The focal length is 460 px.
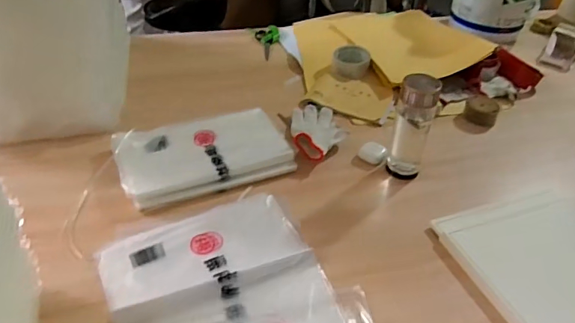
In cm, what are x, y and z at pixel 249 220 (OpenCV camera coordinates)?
(-6.1, 9.6, 75.1)

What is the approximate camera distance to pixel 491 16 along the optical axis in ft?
4.063

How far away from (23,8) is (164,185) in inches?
14.86

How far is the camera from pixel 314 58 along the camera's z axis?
3.823ft

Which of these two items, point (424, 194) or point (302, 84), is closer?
point (424, 194)

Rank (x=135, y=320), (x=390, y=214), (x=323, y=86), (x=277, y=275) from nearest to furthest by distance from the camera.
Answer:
(x=135, y=320)
(x=277, y=275)
(x=390, y=214)
(x=323, y=86)

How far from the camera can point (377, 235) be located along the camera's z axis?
2.474 ft

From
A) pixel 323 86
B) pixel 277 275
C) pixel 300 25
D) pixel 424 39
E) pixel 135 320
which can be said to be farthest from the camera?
pixel 300 25

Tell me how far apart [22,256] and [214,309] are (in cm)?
24.5

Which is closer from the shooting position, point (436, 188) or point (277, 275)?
point (277, 275)

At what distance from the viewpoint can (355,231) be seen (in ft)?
2.504

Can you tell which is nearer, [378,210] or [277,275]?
[277,275]

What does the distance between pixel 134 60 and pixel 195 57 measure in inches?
5.83

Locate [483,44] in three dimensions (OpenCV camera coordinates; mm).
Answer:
(470, -281, 1099)

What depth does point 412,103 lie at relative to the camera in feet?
2.496

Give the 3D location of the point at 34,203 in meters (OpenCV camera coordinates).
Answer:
(-0.480, 0.080, 0.895)

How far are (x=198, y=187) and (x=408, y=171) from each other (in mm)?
382

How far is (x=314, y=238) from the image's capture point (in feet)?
2.464

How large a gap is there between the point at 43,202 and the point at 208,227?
37.3cm

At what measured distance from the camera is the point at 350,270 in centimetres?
72.0

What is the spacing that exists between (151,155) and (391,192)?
17.23 inches

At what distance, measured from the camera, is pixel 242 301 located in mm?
635

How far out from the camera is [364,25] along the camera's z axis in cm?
131.6
